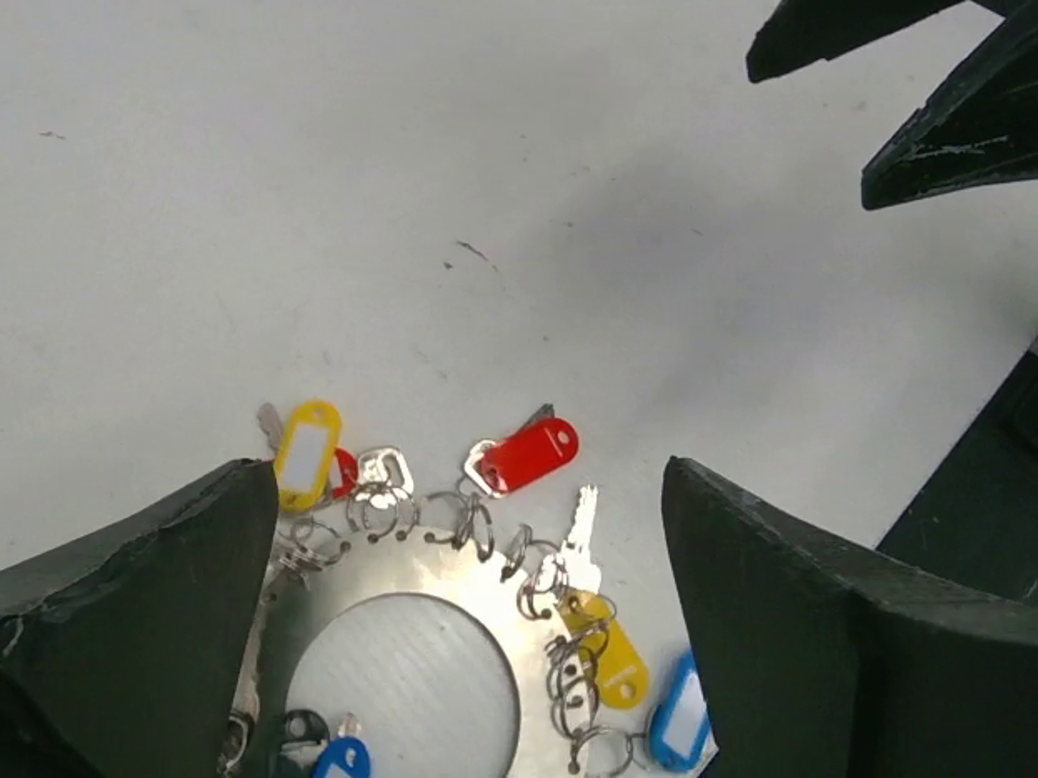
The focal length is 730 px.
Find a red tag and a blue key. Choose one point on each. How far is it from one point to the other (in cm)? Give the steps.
Red tag: pixel (538, 448), depth ≈ 32.1 cm
Blue key: pixel (682, 732), depth ≈ 27.6 cm
Gap in the image plane ≈ 11.7 cm
Depth gap = 32.1 - 27.6 = 4.5 cm
Total distance = √(gap in the image plane² + depth gap²) = √(11.7² + 4.5²) = 12.5 cm
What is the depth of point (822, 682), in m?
0.081
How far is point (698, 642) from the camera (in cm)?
12.7
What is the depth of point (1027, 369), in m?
0.376
